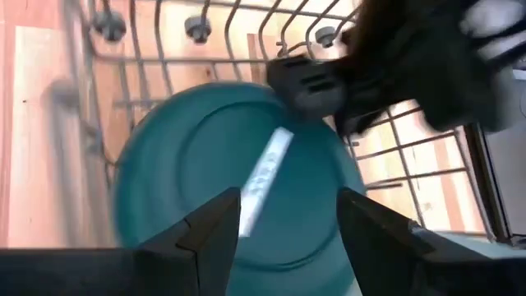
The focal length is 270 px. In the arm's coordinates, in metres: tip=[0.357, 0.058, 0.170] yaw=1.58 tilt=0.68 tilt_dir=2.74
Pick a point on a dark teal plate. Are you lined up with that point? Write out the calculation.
Dark teal plate: at (223, 176)
Going straight down, the gripper lands at: (222, 208)
Gap right in the picture: about -0.014 m
Gap up in the picture: about 0.020 m
Picture right, in the arm's axes = (cos(yaw), sin(yaw)) = (cos(1.58), sin(1.58)) = (-0.009, 1.000)
Picture up, in the arm's axes = (-sin(yaw), cos(yaw)) = (-1.000, -0.009)
Move = gap right * picture right + gap up * picture up = -0.014 * (-0.009, 1.000) + 0.020 * (-1.000, -0.009) = (-0.020, -0.014) m
New position = tip + move = (0.357, 0.058) + (-0.020, -0.014) = (0.337, 0.044) m
Length of the move = sqrt((-0.020)^2 + (-0.014)^2) = 0.024 m
Lined up (within 0.02 m)? 0.024 >= 0.02, so no
